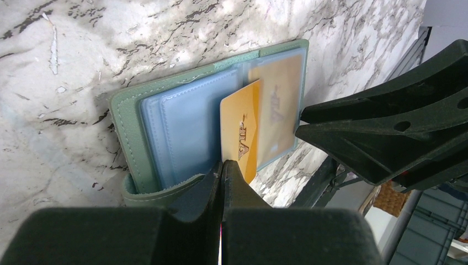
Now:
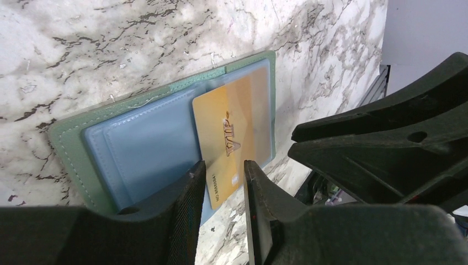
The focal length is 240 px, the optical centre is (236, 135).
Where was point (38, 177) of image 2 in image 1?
[111, 167]
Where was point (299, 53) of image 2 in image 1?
[334, 28]
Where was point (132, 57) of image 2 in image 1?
[180, 56]
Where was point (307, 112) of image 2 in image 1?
[337, 87]
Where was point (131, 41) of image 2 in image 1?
[178, 41]
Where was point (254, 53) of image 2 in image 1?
[288, 37]
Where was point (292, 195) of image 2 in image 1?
[316, 168]
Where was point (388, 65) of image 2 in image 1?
[429, 27]
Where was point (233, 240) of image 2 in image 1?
hidden
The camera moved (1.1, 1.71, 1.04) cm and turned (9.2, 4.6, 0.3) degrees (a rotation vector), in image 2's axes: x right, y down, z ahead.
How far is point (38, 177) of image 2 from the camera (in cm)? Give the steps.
Match in image 1: (111, 167)
Lens distortion: small
With the camera's turn undone = (111, 167) rotated by (-9.2, -4.6, -0.3) degrees = (80, 211)
Disparity in x = 80 − 38 = 42 px
Pixels from centre = 80 − 236 = -156 px
Depth = (focal length × move right − pixels from centre × move ahead) / disparity = (240 × 1.1 − (-156) × 1.04) / 42 = (264 − (-162.24)) / 42 = 426.24 / 42 = 10.1 cm
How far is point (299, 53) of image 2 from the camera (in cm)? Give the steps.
Match in image 1: (334, 28)
Lens distortion: small
With the camera's turn undone = (334, 28) rotated by (-9.2, -4.6, -0.3) degrees = (307, 73)
Disparity in y = 73 − 53 = 20 px
Pixels from centre = 73 − 135 = -62 px
Depth = (focal length × move down − pixels from centre × move ahead) / disparity = (240 × 1.71 − (-62) × 1.04) / 20 = (410.4 − (-64.48)) / 20 = 474.88 / 20 = 23.7 cm
